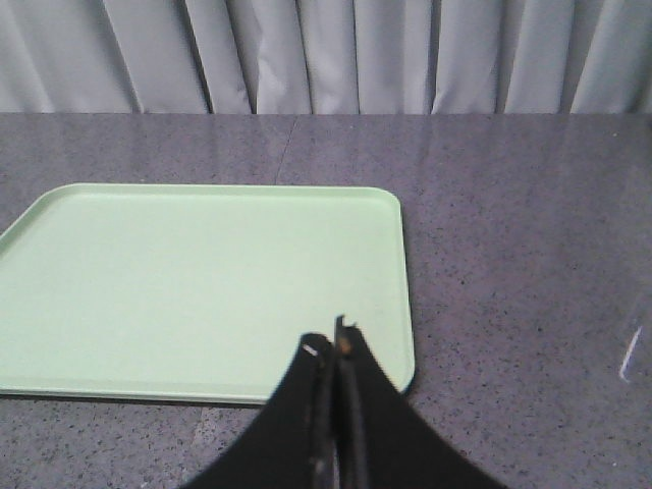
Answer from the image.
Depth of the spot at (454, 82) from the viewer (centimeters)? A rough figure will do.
It's 70 cm away.

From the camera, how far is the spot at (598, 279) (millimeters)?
About 423 mm.

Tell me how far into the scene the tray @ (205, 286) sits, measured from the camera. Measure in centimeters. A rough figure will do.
Somewhere near 42 cm.

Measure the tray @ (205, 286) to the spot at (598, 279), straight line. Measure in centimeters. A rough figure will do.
Just about 33 cm.

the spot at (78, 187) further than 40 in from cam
Nope.

